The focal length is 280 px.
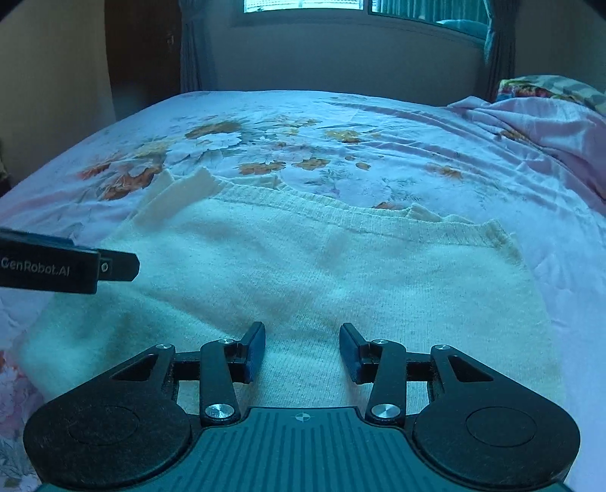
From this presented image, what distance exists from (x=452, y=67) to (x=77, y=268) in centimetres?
189.1

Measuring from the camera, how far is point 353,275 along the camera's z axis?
0.210 m

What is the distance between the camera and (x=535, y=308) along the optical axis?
16.4 cm

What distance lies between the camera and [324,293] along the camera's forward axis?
192 millimetres

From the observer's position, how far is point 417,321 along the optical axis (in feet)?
0.573

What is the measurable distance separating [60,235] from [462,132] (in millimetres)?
803

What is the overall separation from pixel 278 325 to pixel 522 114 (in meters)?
0.857

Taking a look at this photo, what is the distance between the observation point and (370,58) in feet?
4.328

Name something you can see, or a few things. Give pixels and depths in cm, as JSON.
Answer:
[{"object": "pink floral sheet", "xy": [341, 143], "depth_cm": 44.2}]

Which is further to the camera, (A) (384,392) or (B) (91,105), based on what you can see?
(B) (91,105)

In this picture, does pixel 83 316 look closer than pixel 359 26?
Yes

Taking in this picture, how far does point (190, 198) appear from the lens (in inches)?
11.00

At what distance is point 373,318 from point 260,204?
161mm

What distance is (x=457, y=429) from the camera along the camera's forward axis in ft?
0.150

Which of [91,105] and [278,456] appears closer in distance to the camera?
[278,456]

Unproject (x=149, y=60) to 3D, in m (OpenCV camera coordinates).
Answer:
(-1.182, -1.555, 1.531)

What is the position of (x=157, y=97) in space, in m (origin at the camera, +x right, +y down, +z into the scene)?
(-1.130, -1.279, 1.716)

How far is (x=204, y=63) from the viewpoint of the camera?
4.702 feet
